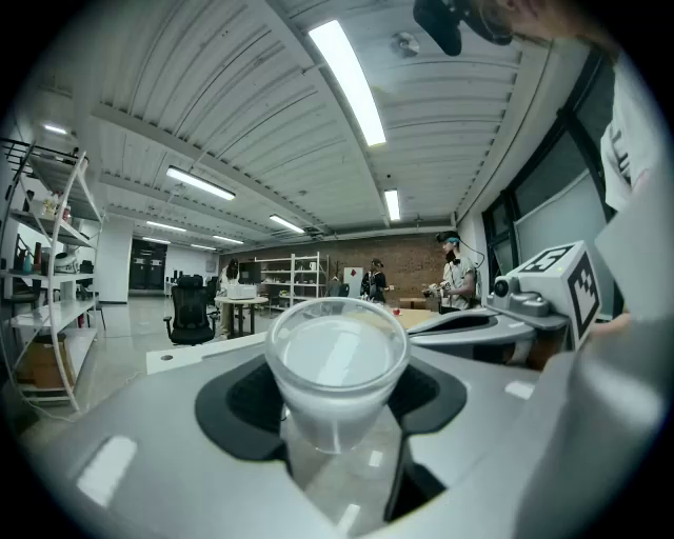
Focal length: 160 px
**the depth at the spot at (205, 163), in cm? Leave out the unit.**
158.6

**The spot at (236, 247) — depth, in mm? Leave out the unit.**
5847

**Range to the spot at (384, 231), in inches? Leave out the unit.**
158.9

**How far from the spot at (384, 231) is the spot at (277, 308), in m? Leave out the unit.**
4.001

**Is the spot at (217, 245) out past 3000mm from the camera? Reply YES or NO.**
YES

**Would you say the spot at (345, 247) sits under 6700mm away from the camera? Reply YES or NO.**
YES

